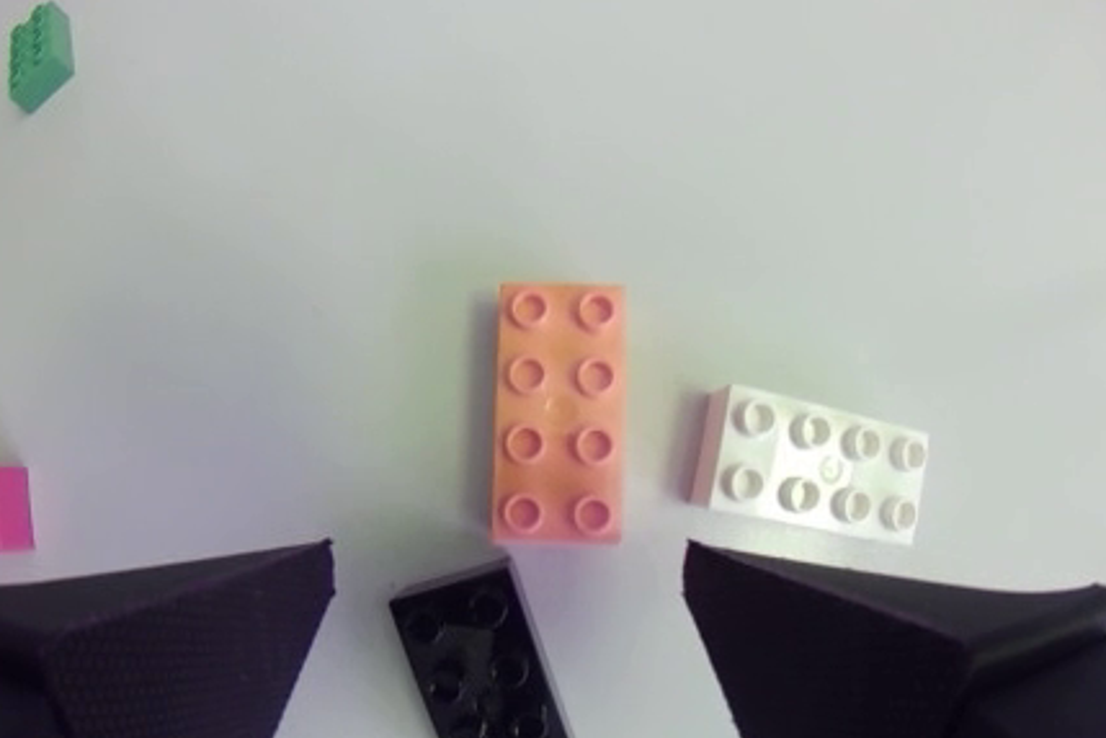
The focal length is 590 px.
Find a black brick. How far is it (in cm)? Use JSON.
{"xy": [496, 682], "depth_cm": 13.0}
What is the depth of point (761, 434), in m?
0.132
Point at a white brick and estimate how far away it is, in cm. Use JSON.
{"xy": [818, 463], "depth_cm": 13.3}
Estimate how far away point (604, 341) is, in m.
0.139
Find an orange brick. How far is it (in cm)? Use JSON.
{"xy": [560, 414], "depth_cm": 13.8}
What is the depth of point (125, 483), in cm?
16.1
